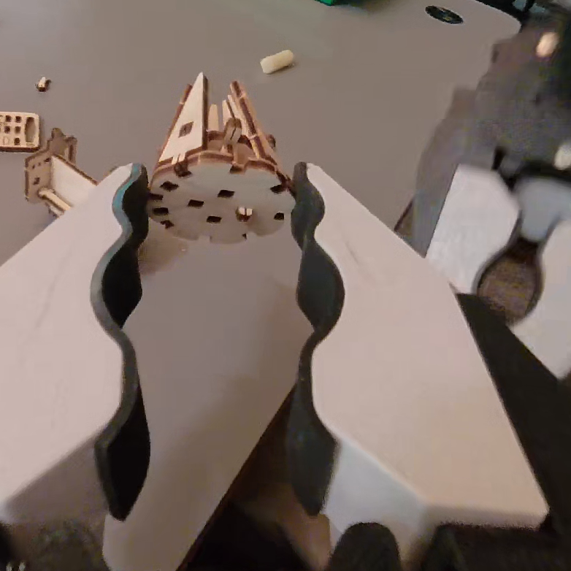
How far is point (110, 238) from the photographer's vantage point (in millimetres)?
101

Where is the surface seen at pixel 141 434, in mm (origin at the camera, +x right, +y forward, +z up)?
(-23, 91, -22)

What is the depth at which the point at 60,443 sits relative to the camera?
0.227ft

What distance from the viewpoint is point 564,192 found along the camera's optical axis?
0.704ft

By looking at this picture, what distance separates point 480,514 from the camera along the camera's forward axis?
0.068 metres

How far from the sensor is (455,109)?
0.729 feet

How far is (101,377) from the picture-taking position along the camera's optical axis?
0.255 feet

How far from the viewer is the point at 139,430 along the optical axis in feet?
0.277

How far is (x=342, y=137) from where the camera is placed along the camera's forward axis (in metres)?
0.341

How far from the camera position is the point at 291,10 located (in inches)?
17.62
